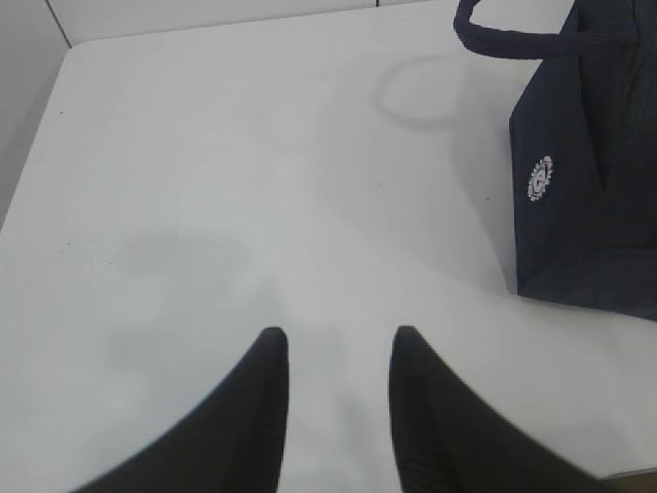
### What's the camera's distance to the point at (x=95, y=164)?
Approximately 51.1 cm

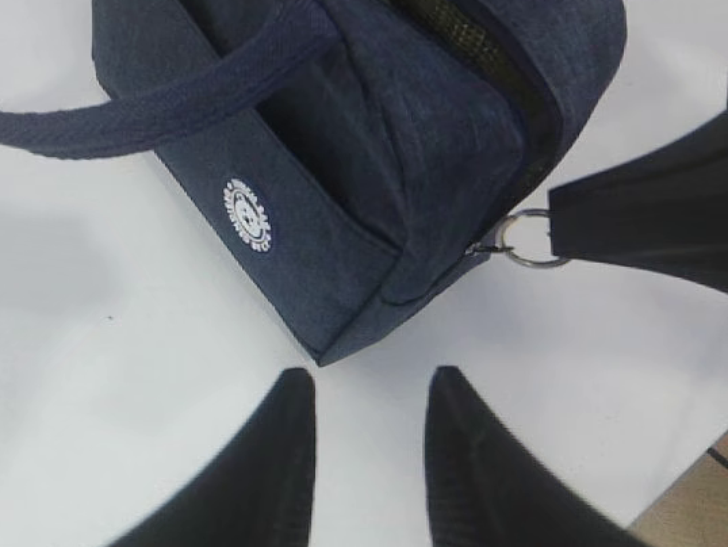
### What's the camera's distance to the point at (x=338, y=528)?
Approximately 31.7 cm

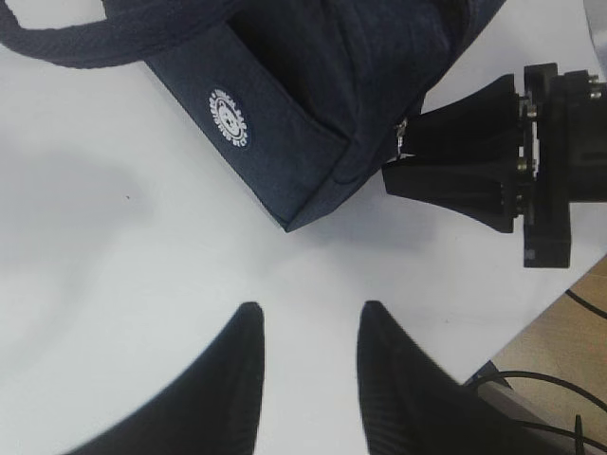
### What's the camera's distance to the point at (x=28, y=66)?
Approximately 32.9 cm

